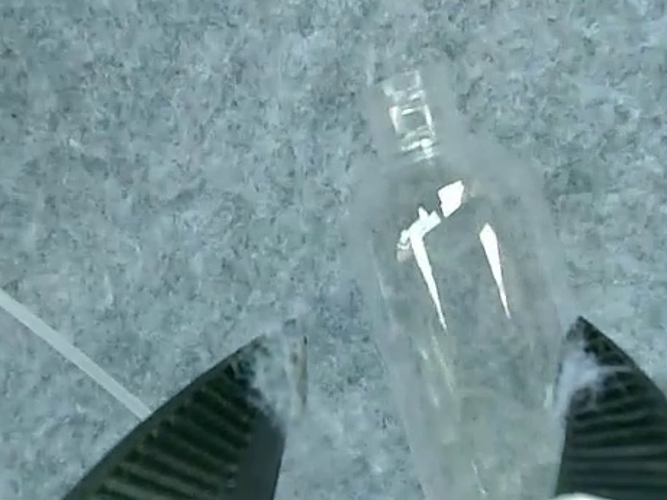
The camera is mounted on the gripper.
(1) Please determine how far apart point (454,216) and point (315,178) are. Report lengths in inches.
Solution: 1.4 in.
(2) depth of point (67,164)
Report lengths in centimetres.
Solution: 16.5 cm.
